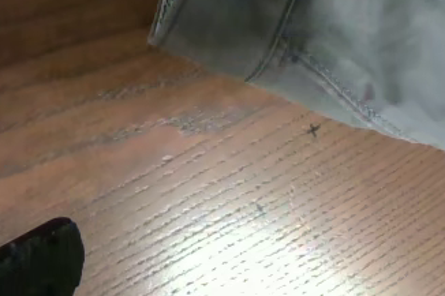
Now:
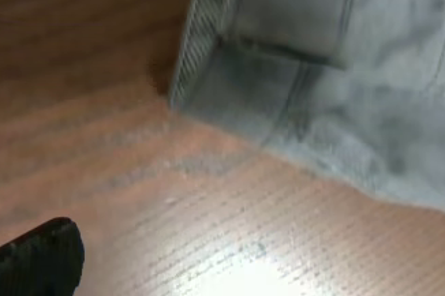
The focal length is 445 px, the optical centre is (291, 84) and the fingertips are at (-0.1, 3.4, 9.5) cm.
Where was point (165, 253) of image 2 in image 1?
[160, 211]
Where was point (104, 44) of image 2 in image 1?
out of view
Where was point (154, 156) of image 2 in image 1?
[150, 112]
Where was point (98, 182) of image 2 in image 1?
[91, 136]
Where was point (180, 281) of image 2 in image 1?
[176, 240]
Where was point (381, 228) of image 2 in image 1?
[382, 192]
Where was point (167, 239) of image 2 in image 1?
[162, 197]
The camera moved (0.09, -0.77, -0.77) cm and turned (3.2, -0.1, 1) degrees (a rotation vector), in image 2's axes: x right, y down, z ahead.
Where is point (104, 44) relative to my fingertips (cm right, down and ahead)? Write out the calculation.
In image 1: out of view, so can't triangulate
Depth by eye: about 16.8 cm
Right of the camera = (x - centre x) * depth / focal length = (104 - 291) * 16.8 / 445 = -7.1 cm
Down from the camera = (y - centre y) * depth / focal length = (44 - 84) * 16.8 / 445 = -1.5 cm
Offset = (right, down, depth) - fingertips = (-7.1, -1.5, 16.8) - (-0.1, 3.4, 9.5) = (-7.0, -4.9, 7.3) cm
Would the fingertips close on that exact spot? no
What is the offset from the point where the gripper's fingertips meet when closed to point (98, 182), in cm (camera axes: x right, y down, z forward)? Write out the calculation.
In image 1: (91, 136)
Lens distortion: small
Corrected for the turn = (91, 136) rotated by (-3.2, 0.1, -1) degrees = (91, 165)
Disparity in y = 165 - 182 = -17 px
Pixels from centre = 165 - 84 = 81 px
Depth = (focal length * move down - pixels from centre * move ahead) / disparity = (445 * (-0.77) - 81 * (-0.77)) / (-17) = (-342.65 - (-62.37)) / (-17) = -280.28 / (-17) = 16.5 cm
Right of the camera = (x - centre x) * depth / focal length = (98 - 291) * 16.5 / 445 = -7.2 cm
Down from the camera = (y - centre y) * depth / focal length = (182 - 84) * 16.5 / 445 = 3.6 cm
Offset = (right, down, depth) - fingertips = (-7.2, 3.6, 16.5) - (-0.1, 3.4, 9.5) = (-7.1, 0.2, 7.0) cm
Would the fingertips close on that exact spot? no
